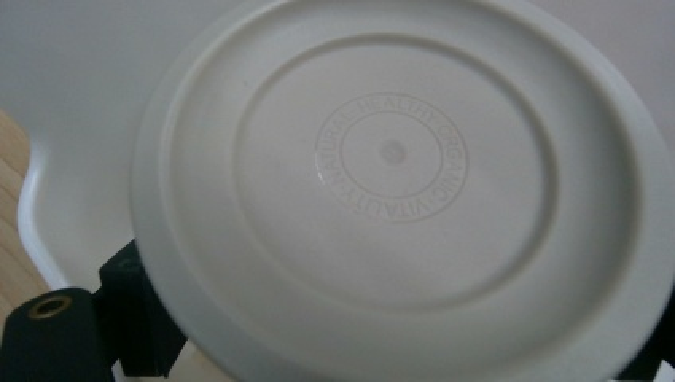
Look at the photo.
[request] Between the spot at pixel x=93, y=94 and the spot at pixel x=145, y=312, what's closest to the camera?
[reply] The spot at pixel x=145, y=312.
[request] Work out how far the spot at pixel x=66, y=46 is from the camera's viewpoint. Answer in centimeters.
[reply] 17.5cm.
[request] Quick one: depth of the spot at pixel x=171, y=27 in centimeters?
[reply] 18.5cm.
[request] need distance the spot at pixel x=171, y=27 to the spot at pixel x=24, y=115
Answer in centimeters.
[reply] 8.0cm.
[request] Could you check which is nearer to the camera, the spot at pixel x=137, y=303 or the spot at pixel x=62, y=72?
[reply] The spot at pixel x=137, y=303.
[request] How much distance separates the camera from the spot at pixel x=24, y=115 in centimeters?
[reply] 15.6cm.
